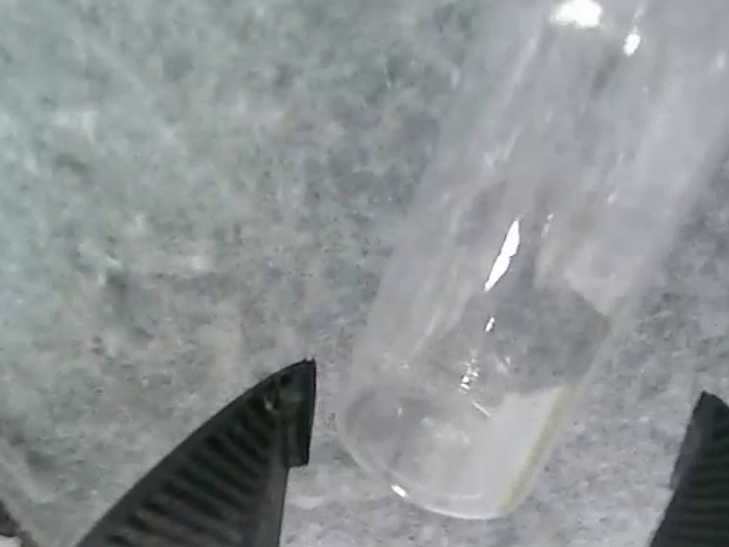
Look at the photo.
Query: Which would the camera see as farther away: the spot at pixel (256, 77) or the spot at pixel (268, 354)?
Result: the spot at pixel (268, 354)
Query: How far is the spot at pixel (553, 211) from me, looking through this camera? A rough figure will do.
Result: 134 mm
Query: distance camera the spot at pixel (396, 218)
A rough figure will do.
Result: 136 mm
